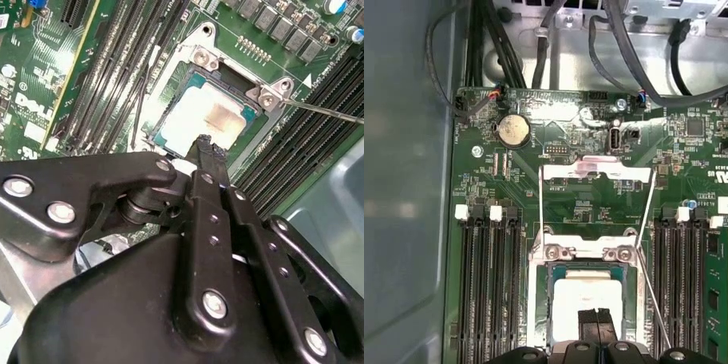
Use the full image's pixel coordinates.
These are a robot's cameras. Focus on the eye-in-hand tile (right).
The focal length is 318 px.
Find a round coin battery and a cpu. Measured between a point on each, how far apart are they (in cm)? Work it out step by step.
Round coin battery: at (513, 129), depth ≈ 20.4 cm
Cpu: at (587, 286), depth ≈ 19.8 cm
Difference in the image plane ≈ 11.0 cm
Depth difference = 20.4 - 19.8 = 0.6 cm
Straight-line distance = √(difference in the image plane² + depth difference²) = √(11.0² + 0.6²) = 11.0 cm
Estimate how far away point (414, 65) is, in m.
0.158
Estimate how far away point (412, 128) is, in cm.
15.8
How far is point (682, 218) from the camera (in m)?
0.195
